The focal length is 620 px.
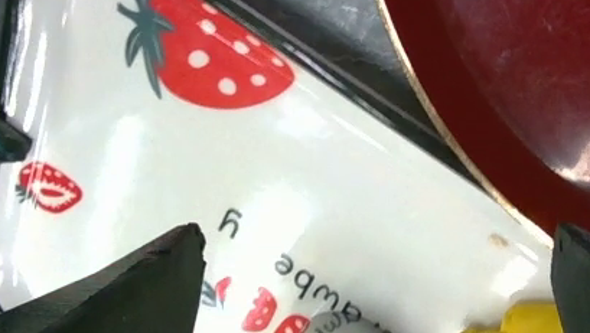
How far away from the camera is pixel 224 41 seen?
0.849 ft

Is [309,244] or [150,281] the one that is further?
[309,244]

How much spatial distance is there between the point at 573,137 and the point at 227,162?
0.15m

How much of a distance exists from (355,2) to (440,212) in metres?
0.09

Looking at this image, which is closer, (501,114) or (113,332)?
(113,332)

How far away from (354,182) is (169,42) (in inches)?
3.88

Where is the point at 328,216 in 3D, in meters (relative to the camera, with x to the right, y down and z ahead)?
(0.015, 0.022, 0.269)

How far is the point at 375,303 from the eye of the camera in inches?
10.83

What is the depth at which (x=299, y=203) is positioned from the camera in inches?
10.78

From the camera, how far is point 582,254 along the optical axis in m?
0.12

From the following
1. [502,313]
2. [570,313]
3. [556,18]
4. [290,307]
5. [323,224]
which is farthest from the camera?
[290,307]

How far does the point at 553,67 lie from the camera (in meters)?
0.20

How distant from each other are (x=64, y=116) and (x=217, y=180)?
0.289ft

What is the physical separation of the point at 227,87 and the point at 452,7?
0.340ft

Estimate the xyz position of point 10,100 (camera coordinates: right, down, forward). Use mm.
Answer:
(-138, -33, 328)

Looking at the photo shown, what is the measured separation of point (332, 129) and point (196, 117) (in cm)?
6.6

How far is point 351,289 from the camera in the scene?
278 mm

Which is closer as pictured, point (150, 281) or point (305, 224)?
point (150, 281)

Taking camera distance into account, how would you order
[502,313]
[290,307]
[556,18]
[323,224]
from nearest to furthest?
[556,18], [502,313], [323,224], [290,307]

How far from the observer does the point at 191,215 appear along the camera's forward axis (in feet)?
1.01

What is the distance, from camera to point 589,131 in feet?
0.66

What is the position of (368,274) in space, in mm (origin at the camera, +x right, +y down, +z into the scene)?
(33, 47, 271)

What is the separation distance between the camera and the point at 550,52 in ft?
0.64
